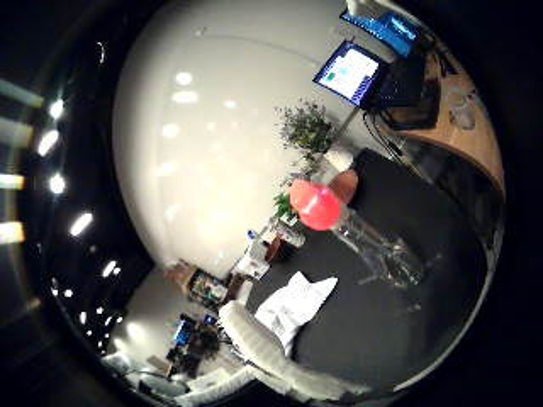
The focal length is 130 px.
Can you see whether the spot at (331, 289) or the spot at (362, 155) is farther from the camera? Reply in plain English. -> Probably the spot at (362, 155).
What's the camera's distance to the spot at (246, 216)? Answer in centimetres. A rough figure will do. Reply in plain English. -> I'd say 107 cm.
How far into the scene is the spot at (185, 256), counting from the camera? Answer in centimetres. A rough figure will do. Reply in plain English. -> 203 cm, roughly.
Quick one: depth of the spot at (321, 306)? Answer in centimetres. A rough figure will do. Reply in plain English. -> Around 29 cm.
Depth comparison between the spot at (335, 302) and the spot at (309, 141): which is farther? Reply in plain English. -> The spot at (309, 141).
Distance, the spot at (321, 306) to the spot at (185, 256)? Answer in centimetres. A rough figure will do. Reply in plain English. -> Around 256 cm, point to point.
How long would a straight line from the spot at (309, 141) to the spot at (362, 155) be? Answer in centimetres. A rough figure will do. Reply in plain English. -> About 29 cm, straight-line.
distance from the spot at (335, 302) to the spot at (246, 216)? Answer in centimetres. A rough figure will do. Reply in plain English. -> Best guess: 90 cm.
